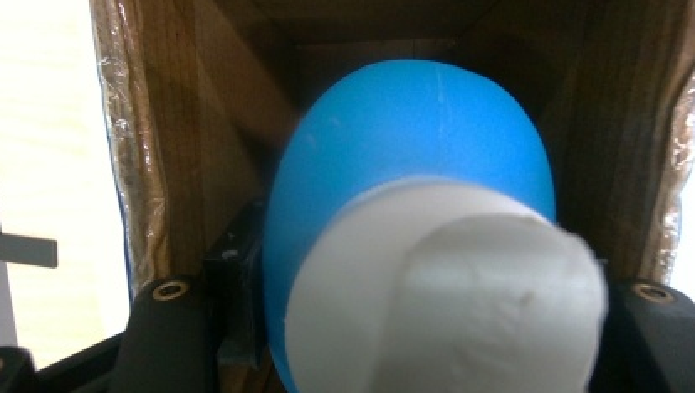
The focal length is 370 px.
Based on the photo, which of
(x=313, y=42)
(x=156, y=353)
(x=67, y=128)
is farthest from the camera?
(x=67, y=128)

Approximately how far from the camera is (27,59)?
0.768 feet

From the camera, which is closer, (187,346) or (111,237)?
(187,346)

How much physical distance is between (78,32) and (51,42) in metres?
0.020

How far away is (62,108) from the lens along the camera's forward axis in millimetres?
240

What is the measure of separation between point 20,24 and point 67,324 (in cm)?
21.2

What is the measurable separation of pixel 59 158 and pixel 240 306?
0.246m

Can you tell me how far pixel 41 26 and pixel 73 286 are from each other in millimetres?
179

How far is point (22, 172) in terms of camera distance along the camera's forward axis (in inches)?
9.90

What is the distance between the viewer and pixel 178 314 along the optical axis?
0.068m

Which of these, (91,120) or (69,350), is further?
(69,350)

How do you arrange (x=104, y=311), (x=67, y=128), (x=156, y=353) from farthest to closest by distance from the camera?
(x=104, y=311), (x=67, y=128), (x=156, y=353)

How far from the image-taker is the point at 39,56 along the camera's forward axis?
233mm

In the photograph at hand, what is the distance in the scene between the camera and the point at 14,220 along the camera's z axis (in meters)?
0.260

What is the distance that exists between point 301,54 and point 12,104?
0.642 feet

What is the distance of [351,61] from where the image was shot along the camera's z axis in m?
0.230

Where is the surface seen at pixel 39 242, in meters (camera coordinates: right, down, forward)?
(-0.223, 0.033, 0.263)

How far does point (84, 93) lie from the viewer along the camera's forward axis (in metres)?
0.236

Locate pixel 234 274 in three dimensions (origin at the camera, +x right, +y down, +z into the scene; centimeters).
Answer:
(-2.4, 1.7, 7.9)

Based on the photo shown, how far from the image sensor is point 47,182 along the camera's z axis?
252 mm

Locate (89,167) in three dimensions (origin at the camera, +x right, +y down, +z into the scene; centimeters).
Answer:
(-17.6, -2.0, 24.8)

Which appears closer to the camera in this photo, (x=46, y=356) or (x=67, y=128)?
(x=67, y=128)

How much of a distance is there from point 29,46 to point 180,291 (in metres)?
0.259
